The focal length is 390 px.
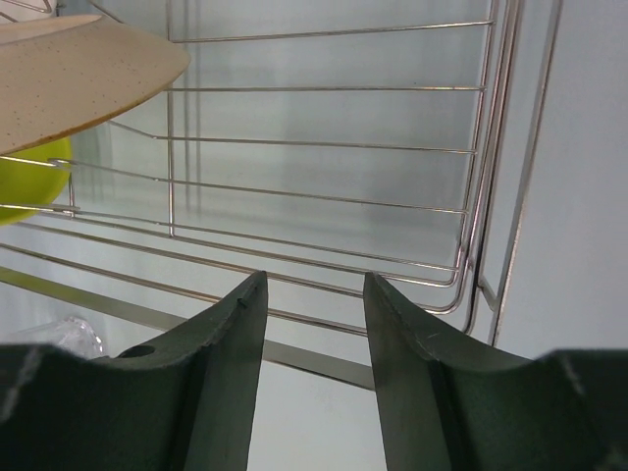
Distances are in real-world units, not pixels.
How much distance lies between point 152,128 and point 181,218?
0.237 feet

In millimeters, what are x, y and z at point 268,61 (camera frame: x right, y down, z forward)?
(-32, -113, 244)

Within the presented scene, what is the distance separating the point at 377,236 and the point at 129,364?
7.43 inches

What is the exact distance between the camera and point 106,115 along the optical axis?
0.169 meters

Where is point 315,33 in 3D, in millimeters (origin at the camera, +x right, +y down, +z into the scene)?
(-2, -122, 227)

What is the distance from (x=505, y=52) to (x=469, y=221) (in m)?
0.088

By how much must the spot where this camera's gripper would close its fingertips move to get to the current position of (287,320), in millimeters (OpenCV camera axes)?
(-21, 43, 126)

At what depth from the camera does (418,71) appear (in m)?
0.210

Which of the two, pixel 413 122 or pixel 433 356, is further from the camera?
pixel 413 122

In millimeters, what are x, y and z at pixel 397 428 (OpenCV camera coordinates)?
(19, 45, 89)

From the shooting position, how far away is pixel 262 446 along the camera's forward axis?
31.1 centimetres

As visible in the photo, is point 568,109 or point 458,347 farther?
point 568,109

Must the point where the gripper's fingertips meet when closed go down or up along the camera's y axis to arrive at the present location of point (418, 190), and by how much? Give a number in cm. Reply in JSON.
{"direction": "up", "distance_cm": 4.4}

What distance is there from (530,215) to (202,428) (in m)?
0.194

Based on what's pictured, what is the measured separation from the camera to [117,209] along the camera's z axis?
32.5cm

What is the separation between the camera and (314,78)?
0.234 metres

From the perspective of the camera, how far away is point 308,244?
0.846 ft

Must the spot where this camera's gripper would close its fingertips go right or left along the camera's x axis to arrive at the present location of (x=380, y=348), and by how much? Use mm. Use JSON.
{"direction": "right", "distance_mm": 20}

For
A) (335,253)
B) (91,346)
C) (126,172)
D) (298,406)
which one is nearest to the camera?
(335,253)

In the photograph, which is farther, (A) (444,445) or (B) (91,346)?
(B) (91,346)

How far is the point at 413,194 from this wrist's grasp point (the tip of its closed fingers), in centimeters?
10.3

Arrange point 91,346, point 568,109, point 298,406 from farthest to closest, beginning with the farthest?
point 91,346, point 298,406, point 568,109

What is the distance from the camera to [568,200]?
0.194m

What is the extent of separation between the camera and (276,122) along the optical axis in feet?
0.820

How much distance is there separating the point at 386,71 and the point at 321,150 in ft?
0.195

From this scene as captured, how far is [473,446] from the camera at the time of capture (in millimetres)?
54

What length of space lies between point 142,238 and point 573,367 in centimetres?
33.3
